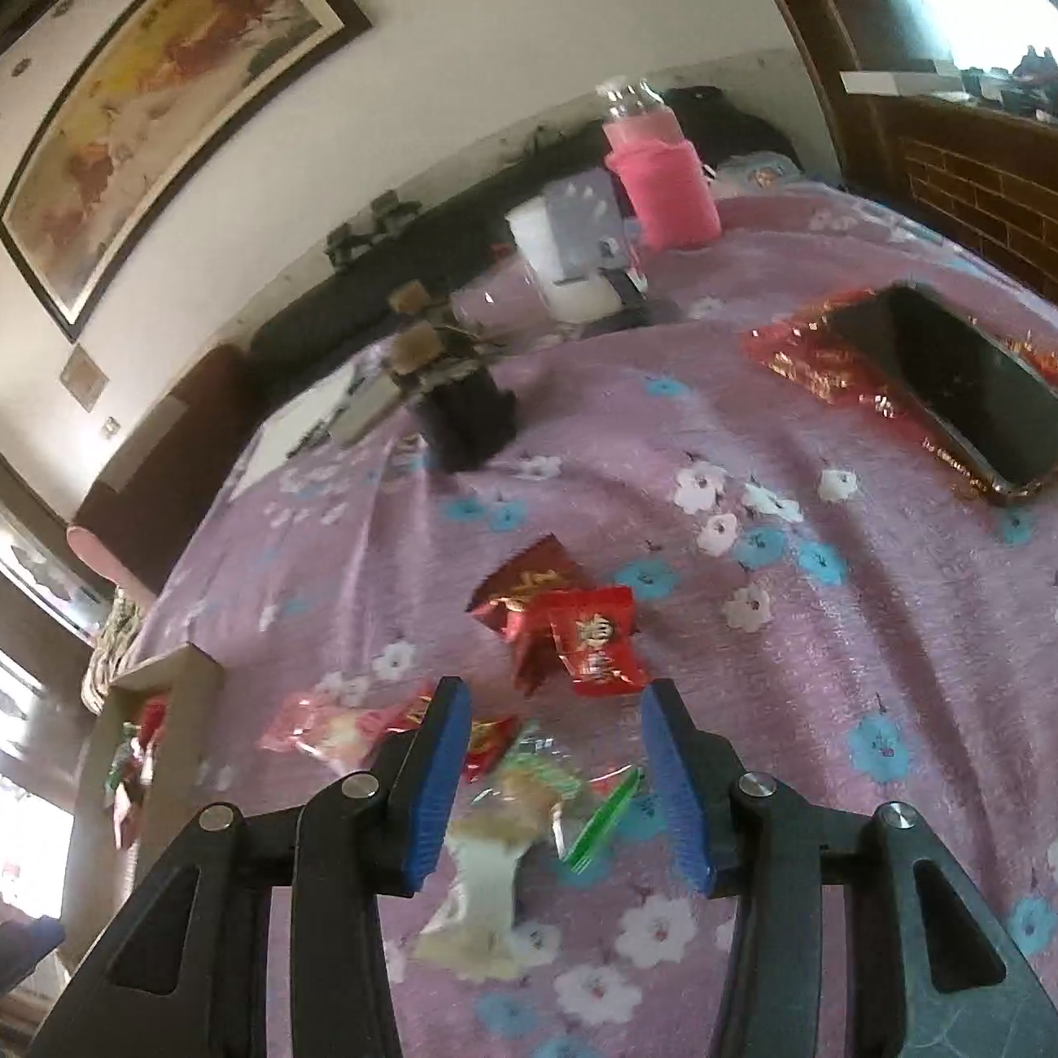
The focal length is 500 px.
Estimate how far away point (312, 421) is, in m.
0.55
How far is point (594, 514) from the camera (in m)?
0.23
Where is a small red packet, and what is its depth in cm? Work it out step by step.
Position in the image: (593, 622)
Edge pixels: (580, 591), (600, 696)
Apparent size = √((600 - 580)² + (696 - 591)²) = 107 px
Real size ≈ 3.8 cm
Depth = focal length × real size / apparent size = 500 × 3.8 / 107 = 17.8 cm
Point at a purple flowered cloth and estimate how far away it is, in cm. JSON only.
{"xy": [878, 633], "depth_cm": 13.9}
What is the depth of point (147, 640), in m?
0.43
